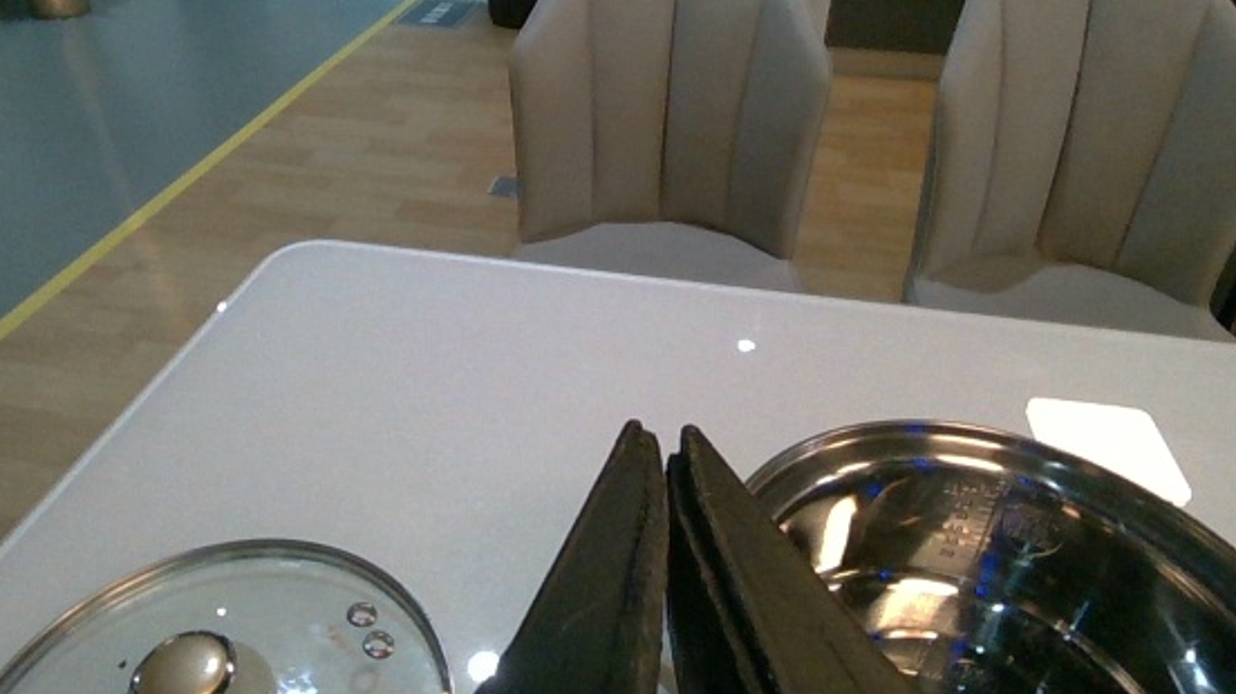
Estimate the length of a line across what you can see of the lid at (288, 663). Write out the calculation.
True size ≈ 22.7 cm
Edge pixels: (10, 663), (444, 663)
Apparent size = 444 − 10 = 434 px
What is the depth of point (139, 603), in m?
0.51
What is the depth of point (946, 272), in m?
1.41
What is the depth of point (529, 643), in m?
0.07
